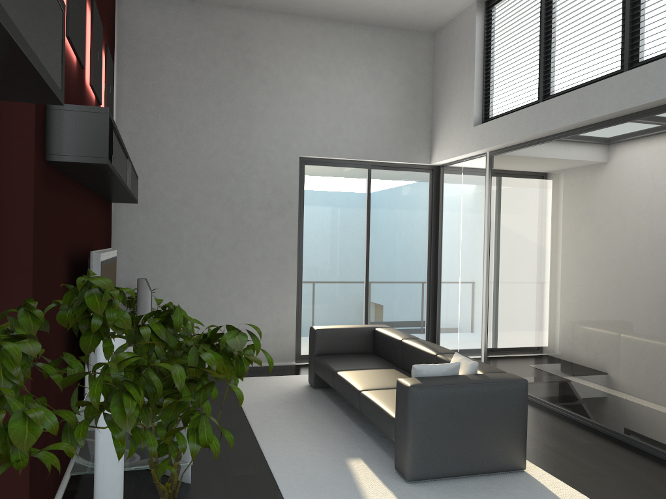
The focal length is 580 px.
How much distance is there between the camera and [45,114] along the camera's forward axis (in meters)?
2.99

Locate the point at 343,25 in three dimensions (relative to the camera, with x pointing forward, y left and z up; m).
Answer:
(7.58, -0.14, 2.94)

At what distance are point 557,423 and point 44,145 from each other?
4.67 m

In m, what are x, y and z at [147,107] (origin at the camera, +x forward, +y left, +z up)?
(6.92, 2.22, 1.71)

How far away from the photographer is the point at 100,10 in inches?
210

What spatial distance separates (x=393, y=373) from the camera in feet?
17.5

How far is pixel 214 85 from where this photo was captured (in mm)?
7135

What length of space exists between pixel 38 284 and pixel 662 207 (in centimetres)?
431

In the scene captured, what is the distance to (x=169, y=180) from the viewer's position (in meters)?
7.01

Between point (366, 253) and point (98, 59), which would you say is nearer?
point (98, 59)

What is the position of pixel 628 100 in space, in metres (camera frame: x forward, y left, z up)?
(4.57, -2.34, 1.18)

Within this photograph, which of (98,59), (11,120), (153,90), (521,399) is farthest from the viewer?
(153,90)

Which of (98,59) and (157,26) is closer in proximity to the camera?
(98,59)

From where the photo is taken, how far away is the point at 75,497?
11.6 ft

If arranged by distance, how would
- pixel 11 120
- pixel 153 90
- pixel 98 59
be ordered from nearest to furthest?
pixel 11 120 < pixel 98 59 < pixel 153 90

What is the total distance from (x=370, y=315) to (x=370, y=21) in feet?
12.8

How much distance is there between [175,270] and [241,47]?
2889mm

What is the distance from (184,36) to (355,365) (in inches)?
176

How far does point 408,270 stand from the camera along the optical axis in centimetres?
804

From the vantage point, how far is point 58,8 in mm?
1627

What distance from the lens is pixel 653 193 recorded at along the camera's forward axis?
4.51 meters

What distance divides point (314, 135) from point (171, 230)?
219cm

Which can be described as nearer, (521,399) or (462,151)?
(521,399)
